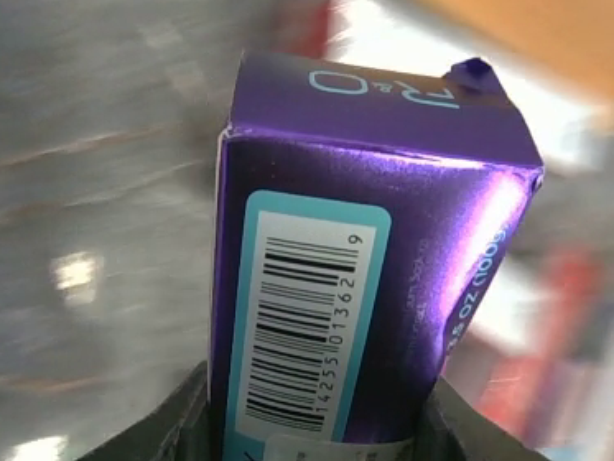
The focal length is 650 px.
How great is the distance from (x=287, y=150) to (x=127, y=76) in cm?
20.2

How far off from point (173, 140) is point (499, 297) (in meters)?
0.187

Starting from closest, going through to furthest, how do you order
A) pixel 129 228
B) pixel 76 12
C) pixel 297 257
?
pixel 297 257 → pixel 76 12 → pixel 129 228

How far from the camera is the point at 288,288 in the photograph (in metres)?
0.098

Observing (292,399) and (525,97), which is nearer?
(292,399)

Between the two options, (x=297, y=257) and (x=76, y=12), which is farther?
(x=76, y=12)

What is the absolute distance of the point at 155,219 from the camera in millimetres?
283

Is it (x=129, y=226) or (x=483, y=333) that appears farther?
(x=483, y=333)

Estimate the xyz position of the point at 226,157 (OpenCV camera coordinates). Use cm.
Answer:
(-1.1, -1.0, 9.0)

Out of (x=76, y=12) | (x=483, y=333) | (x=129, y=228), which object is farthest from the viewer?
(x=483, y=333)

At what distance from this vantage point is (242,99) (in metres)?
0.093

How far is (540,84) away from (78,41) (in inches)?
11.53

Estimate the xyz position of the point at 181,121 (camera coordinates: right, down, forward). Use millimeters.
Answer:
(-54, -47, 287)

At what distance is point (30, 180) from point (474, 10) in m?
0.259

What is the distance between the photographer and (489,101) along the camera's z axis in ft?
0.353

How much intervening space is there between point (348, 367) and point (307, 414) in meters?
0.012

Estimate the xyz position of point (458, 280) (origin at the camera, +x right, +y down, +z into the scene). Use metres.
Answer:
(0.023, 0.008, 0.098)

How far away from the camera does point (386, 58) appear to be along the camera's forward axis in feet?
0.903

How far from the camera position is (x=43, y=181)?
0.253 m

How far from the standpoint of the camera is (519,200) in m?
0.093

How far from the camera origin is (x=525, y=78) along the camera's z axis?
1.358ft

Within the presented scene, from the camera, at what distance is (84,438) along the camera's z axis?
271 millimetres
